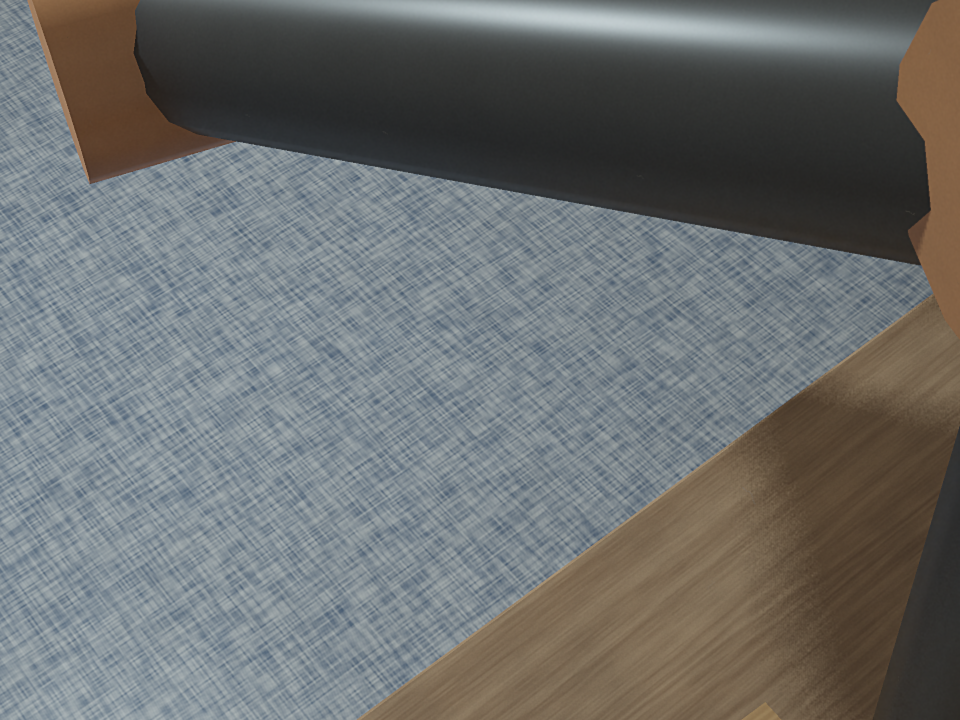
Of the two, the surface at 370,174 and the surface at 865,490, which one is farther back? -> The surface at 370,174.
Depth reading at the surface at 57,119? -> Approx. 2.03 meters.
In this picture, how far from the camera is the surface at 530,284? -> Approx. 1.85 meters.
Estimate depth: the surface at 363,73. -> Approx. 0.42 meters.
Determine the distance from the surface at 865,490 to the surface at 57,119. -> Approx. 1.53 meters.
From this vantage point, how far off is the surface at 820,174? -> Approx. 0.31 meters.
